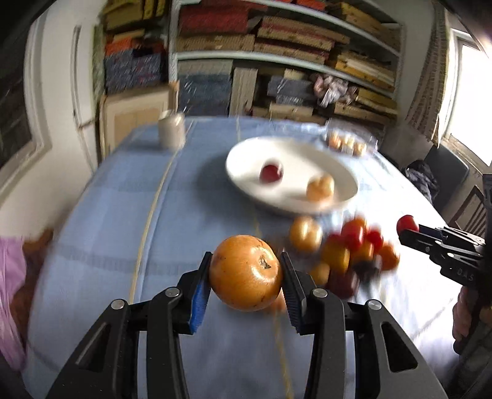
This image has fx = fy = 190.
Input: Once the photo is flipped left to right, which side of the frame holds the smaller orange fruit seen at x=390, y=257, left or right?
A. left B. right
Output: A
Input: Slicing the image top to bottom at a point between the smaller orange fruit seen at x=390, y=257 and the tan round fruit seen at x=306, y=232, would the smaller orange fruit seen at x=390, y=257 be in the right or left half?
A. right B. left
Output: A
